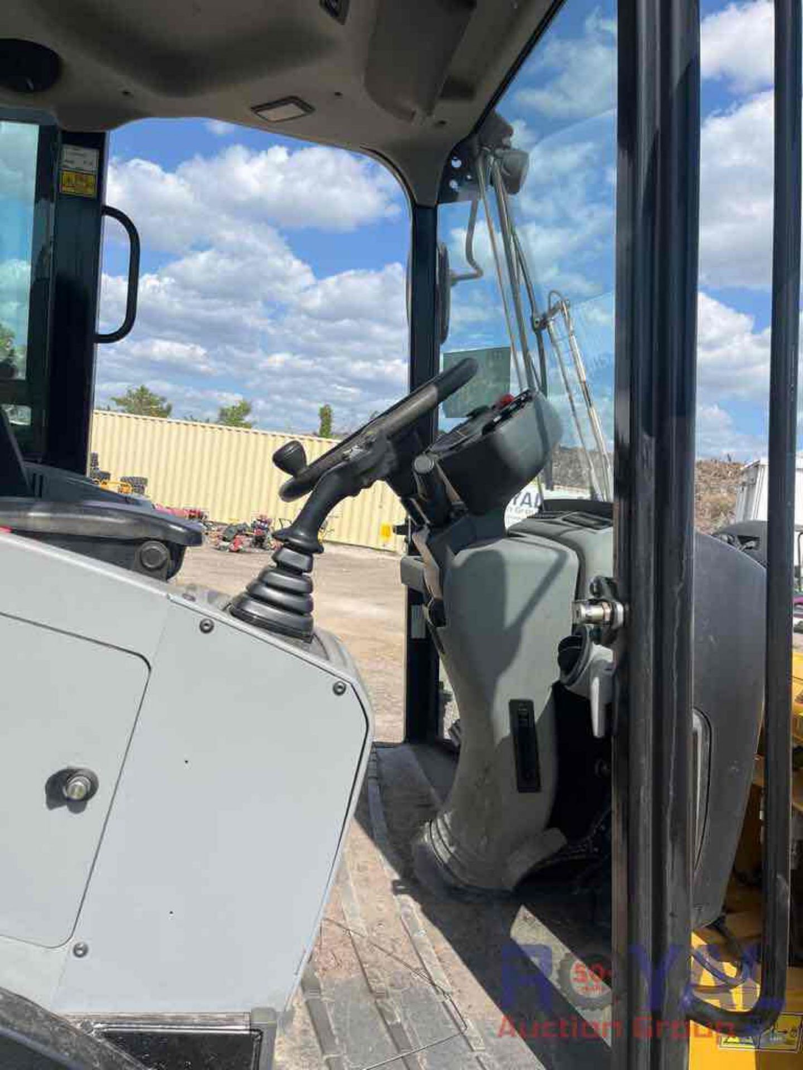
Physically, the black switch panel at (525, 745) is about 0.15 m in length.
Physically, the door handle is about 0.25 m in length.
Physically, the control lever at (302, 543) is about 0.28 m in length.
Measured across, the rubber joystick boot comes to 0.11 m.
